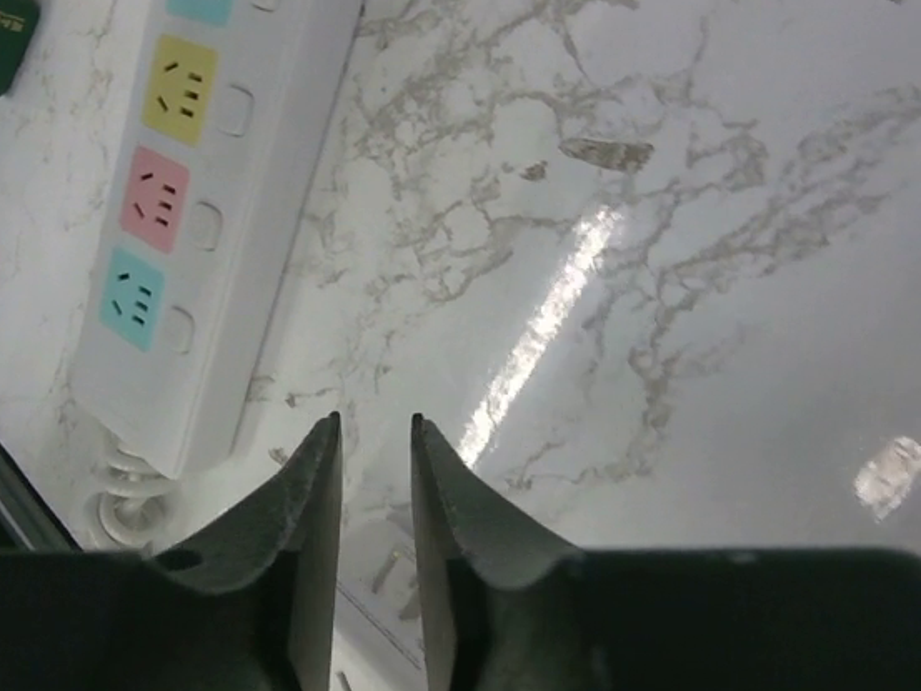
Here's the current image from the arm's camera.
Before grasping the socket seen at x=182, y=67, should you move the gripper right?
no
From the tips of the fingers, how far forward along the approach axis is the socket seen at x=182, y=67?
148 millimetres from the fingertips.
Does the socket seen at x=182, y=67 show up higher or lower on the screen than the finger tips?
The socket seen at x=182, y=67 is higher in the photo.
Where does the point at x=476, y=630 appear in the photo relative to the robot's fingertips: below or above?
In the photo, the point at x=476, y=630 is below the robot's fingertips.
